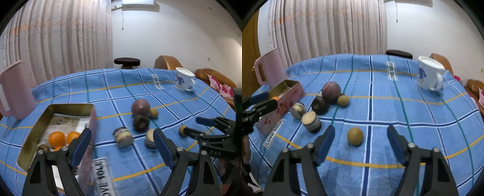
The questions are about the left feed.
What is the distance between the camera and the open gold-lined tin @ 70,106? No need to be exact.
Approximately 219mm.
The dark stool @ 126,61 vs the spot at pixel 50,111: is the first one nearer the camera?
No.
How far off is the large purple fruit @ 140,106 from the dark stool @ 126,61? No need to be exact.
Approximately 1952mm.
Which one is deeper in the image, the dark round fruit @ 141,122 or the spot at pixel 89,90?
The spot at pixel 89,90.
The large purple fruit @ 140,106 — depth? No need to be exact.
Approximately 215mm.
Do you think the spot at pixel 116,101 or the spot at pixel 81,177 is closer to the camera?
The spot at pixel 81,177.
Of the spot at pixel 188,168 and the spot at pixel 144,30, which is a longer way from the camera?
The spot at pixel 144,30.
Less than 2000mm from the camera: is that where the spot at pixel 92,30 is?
Yes.
